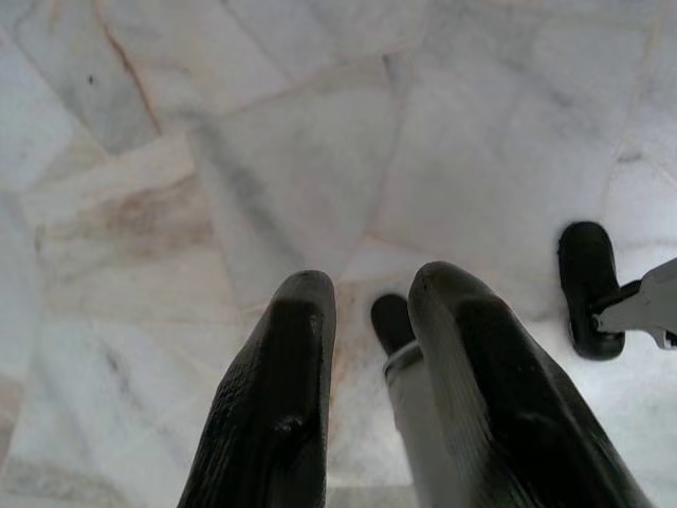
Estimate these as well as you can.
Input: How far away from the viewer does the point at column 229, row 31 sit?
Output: approx. 726 millimeters
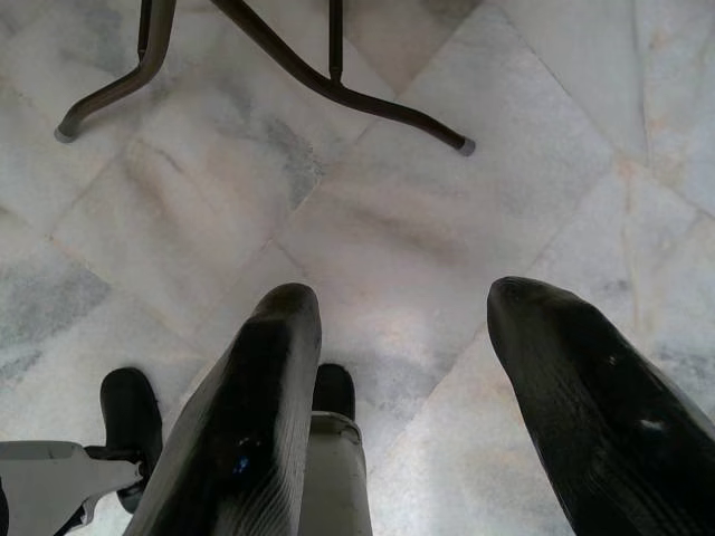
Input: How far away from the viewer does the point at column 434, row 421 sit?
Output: approx. 633 millimeters
